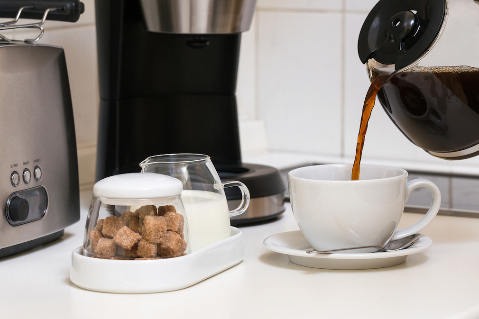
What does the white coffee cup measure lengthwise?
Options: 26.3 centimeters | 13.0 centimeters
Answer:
13.0 centimeters
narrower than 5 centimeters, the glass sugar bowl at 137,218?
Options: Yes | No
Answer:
No
